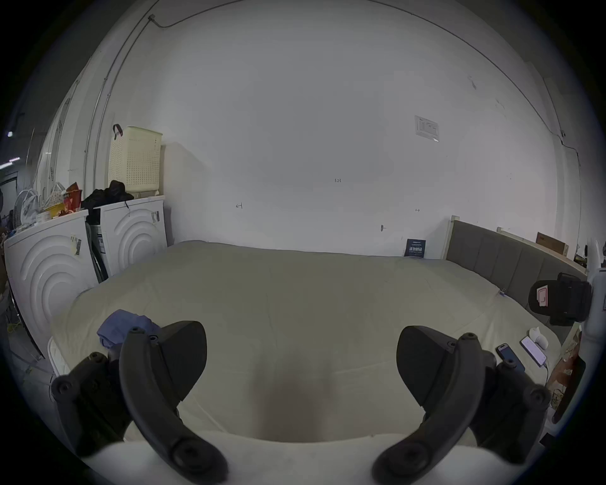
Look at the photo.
The camera is separated from the point at 450,164 by 97.9 centimetres.
Comparing the point at 282,146 and the point at 268,300, the more distant object is the point at 282,146.
The point at 191,272 lies at roughly 69.7 centimetres from the camera.
Looking through the camera, the point at 414,227 is about 112.6 centimetres away.
